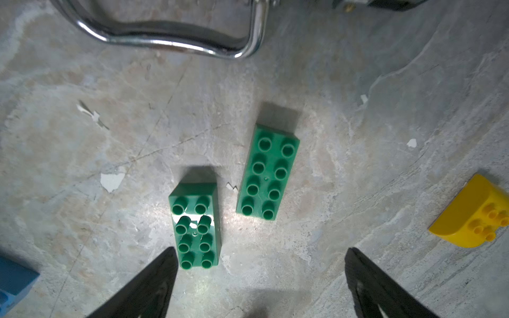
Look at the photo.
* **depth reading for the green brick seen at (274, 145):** 5 inches.
